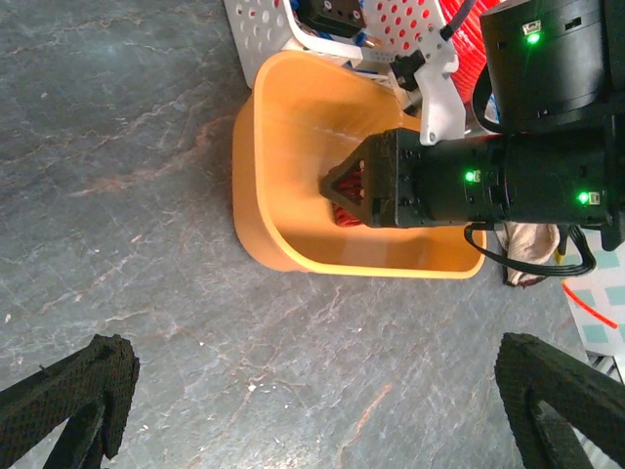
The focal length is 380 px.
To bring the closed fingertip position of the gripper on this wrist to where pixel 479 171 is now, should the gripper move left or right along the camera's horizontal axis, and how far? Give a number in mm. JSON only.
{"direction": "right", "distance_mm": 95}

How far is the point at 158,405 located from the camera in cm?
23.1

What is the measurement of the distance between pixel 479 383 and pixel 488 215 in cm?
25.9

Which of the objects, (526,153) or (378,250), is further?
(378,250)

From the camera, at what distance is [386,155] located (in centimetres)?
25.4

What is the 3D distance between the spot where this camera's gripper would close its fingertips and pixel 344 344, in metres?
0.23

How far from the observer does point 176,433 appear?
23.3 centimetres

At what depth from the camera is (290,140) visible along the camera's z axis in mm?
338

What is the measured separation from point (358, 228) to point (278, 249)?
139 mm

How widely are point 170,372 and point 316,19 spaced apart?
0.34 m

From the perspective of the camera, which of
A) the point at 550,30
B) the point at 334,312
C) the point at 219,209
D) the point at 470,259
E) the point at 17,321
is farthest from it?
the point at 470,259

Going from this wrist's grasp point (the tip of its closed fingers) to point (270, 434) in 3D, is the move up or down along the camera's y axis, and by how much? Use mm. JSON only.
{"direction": "down", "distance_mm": 104}

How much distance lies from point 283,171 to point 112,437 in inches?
10.29

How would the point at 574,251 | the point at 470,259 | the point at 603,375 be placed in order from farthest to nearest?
the point at 574,251 → the point at 470,259 → the point at 603,375

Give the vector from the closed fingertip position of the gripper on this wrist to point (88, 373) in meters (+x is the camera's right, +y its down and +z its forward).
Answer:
(-0.048, -0.006, -0.018)

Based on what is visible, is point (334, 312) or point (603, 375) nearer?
point (603, 375)

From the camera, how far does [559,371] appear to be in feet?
0.24

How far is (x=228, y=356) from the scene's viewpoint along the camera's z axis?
26.4 centimetres

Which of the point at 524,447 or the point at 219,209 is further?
the point at 219,209

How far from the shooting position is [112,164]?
0.821ft

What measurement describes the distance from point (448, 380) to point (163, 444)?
27.7 cm

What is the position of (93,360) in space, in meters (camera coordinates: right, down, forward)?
(-0.048, 0.026, 0.080)

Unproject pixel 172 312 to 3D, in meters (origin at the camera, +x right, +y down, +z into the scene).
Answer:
(-0.096, 0.048, 0.250)

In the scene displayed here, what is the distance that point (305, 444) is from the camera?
28.0 cm

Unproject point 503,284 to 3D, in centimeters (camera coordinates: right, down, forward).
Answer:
(23.9, 5.9, 49.0)

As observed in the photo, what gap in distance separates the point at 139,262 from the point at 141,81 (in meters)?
0.13

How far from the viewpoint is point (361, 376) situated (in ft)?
1.06
